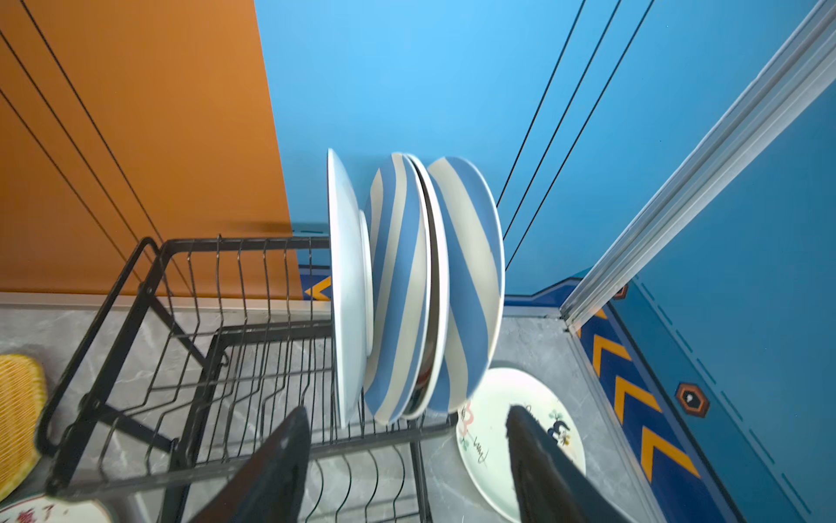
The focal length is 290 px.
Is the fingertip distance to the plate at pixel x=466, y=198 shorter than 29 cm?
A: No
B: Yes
B
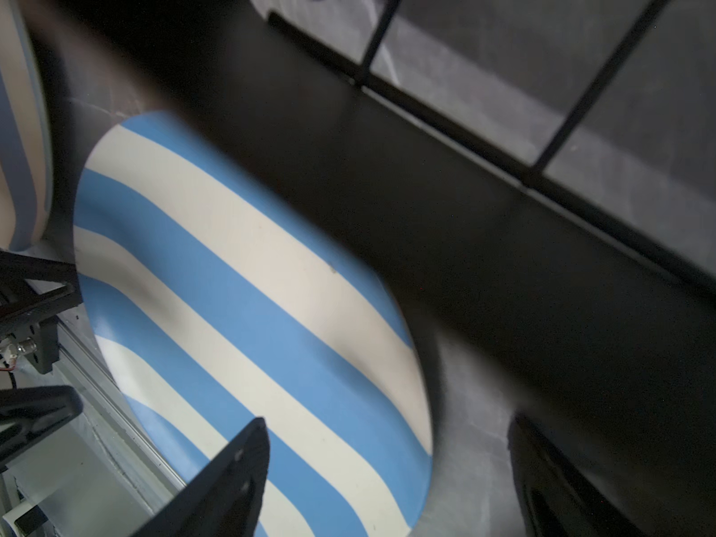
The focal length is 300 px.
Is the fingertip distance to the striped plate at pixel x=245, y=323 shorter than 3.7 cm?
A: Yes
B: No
B
